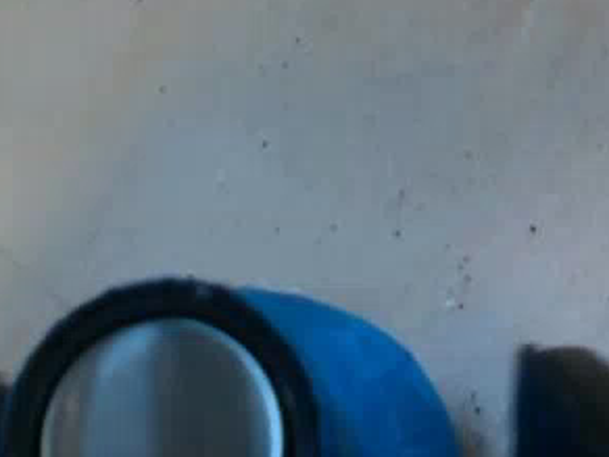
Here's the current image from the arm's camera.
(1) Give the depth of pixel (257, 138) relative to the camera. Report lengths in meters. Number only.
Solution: 0.173
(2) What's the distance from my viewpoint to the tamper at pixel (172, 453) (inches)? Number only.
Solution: 3.6
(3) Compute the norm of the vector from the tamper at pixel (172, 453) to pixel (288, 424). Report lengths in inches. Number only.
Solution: 0.3
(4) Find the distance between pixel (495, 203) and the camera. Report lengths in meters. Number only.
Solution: 0.169
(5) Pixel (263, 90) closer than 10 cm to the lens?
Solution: no
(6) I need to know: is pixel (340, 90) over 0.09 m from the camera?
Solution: yes
